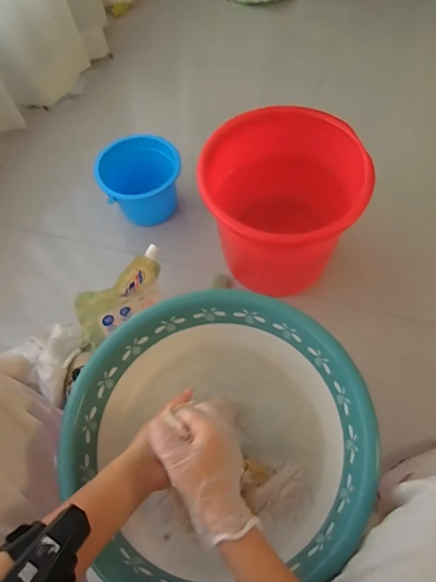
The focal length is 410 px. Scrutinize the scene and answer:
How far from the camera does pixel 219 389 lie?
0.586 meters

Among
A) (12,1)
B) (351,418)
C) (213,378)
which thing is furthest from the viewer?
(12,1)

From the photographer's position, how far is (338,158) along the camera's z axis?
0.889 meters

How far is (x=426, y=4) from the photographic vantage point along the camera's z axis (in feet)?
5.414

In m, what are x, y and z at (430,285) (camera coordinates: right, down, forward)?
(0.901, -0.020, 1.703)

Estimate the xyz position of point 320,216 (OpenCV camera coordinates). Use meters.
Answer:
(0.240, -0.173, 0.960)

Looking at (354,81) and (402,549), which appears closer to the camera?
(402,549)

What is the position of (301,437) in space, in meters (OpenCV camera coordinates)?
(0.116, 0.202, 0.554)

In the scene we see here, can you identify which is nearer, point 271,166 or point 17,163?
point 271,166

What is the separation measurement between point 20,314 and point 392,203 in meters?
1.622

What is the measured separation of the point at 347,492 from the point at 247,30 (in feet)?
5.694

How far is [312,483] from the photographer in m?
0.521

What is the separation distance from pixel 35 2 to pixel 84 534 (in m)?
1.368

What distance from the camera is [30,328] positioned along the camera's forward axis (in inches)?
42.54

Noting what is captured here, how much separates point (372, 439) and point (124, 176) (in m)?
0.831

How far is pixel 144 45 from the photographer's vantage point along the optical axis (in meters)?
1.673

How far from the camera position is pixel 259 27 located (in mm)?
1653

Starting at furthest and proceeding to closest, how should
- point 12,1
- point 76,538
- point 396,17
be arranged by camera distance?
point 396,17 → point 12,1 → point 76,538

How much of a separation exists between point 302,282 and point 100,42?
1077mm

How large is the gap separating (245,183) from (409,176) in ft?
4.112

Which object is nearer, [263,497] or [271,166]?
[263,497]

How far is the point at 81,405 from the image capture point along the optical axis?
0.502 metres

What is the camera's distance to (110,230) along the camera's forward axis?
120.3 cm
